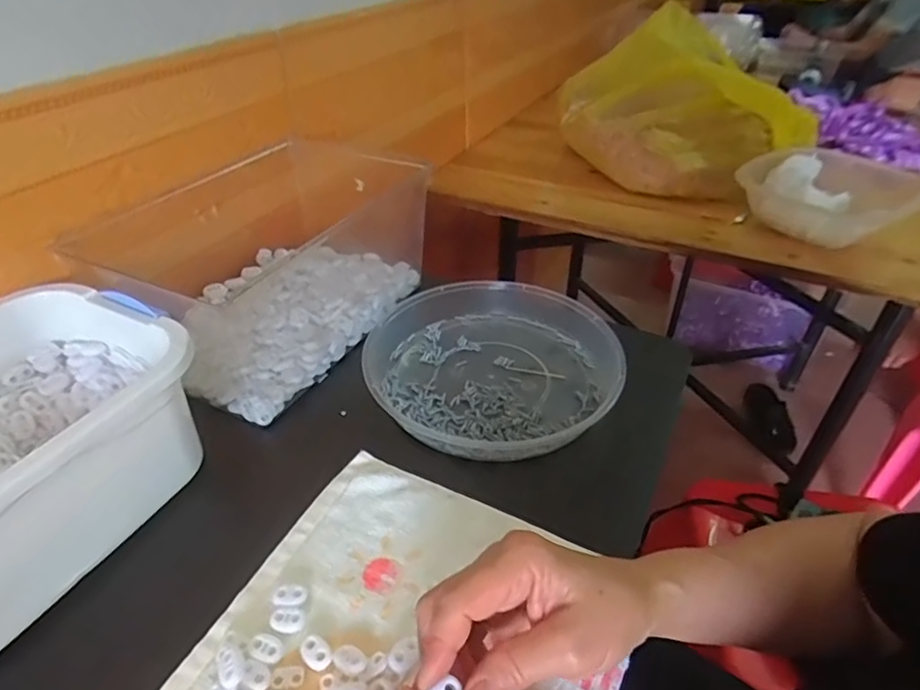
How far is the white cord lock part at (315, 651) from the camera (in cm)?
33.4
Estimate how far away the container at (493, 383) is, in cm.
52.0
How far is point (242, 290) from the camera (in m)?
0.508
